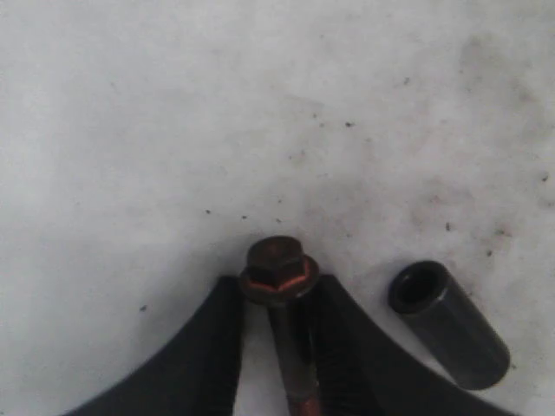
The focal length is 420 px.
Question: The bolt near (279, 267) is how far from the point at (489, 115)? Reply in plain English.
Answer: 64 millimetres or so.

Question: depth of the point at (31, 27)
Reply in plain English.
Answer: Around 92 millimetres.

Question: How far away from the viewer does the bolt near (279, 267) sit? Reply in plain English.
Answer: 97 millimetres, roughly.

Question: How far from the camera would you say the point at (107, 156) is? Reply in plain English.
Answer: Looks like 102 millimetres.

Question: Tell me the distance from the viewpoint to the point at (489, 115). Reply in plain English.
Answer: It's 106 millimetres away.

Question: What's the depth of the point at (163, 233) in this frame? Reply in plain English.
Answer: 109 millimetres, roughly.

